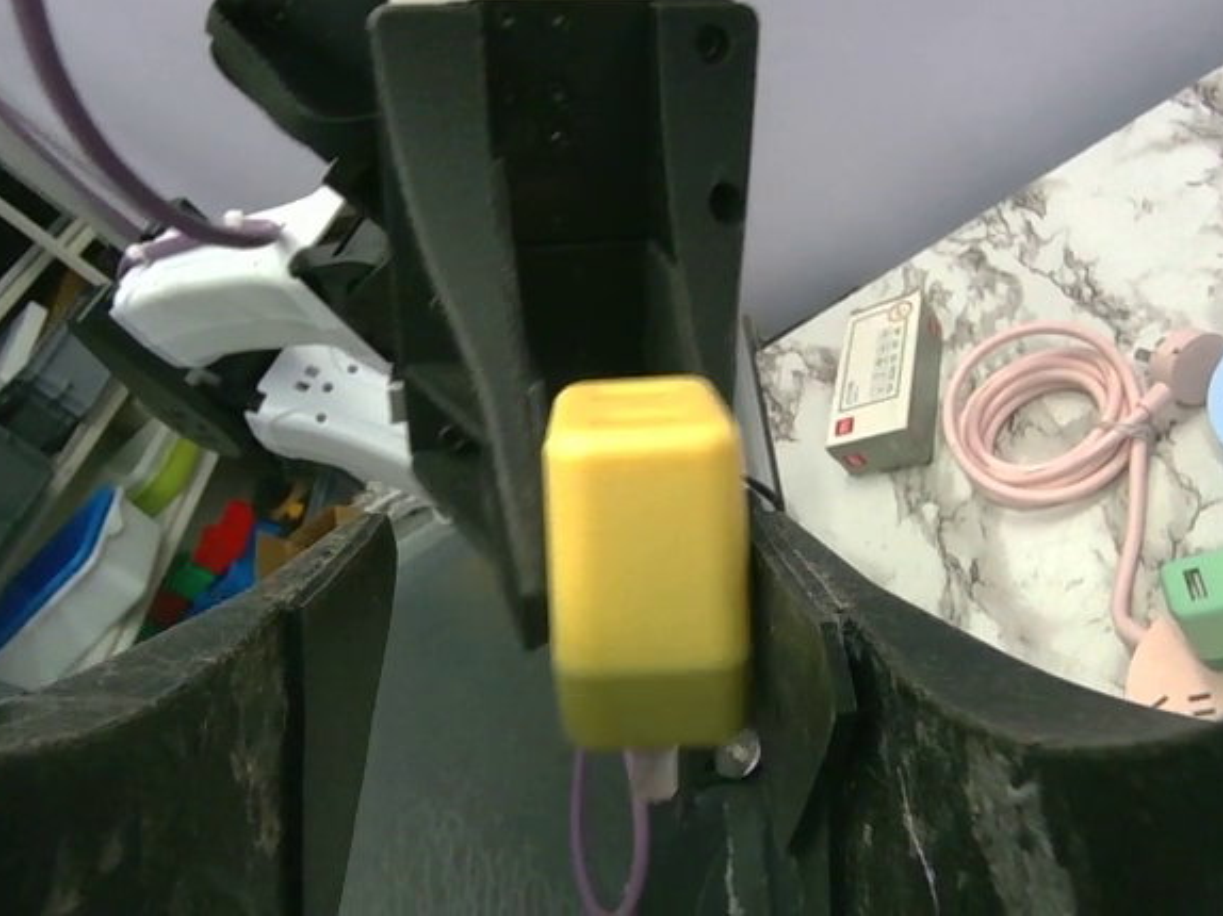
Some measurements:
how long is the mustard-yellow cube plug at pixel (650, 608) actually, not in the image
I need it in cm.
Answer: approx. 5.5 cm
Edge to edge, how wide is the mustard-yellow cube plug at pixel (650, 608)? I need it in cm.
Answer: approx. 2.8 cm
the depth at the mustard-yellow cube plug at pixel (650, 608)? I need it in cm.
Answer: approx. 13.0 cm
